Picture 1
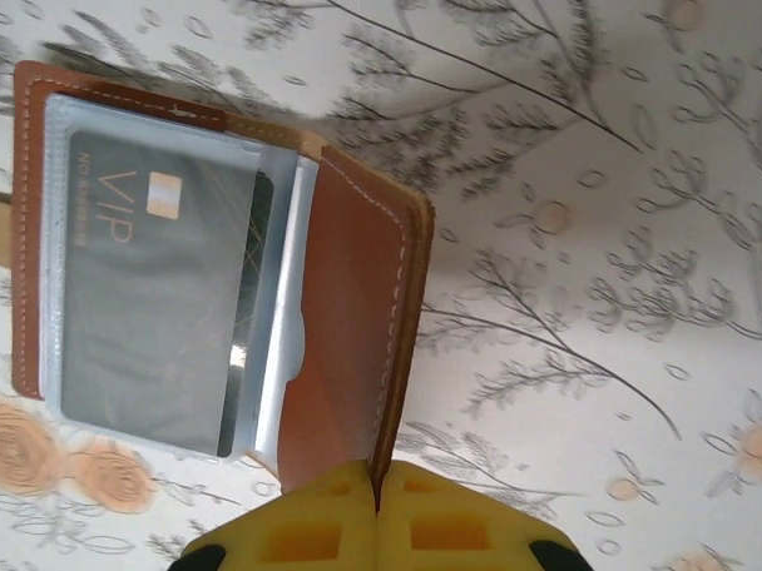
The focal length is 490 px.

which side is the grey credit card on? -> left
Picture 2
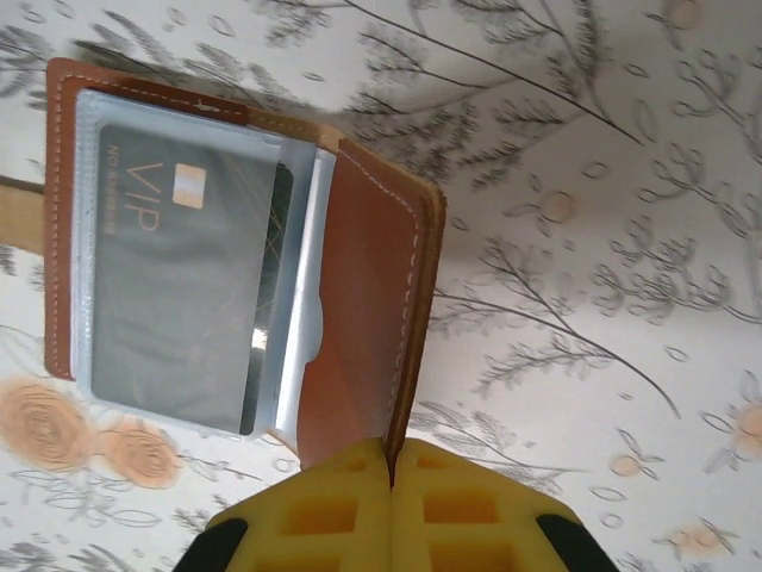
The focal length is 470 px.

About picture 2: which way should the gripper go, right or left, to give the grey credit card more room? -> right
